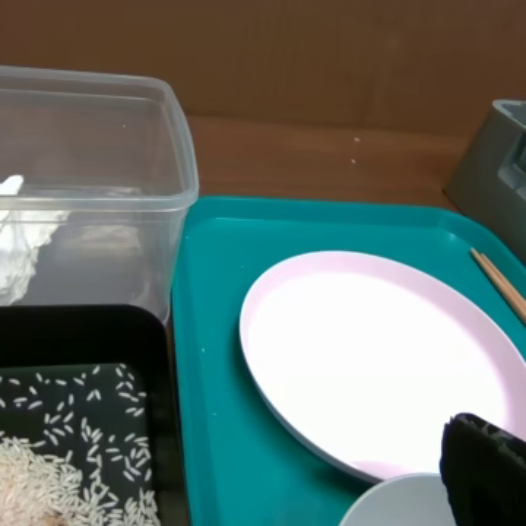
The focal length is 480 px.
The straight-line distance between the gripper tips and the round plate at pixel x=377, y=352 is 25 centimeters.
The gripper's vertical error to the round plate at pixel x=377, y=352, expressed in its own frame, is 12 centimeters down.
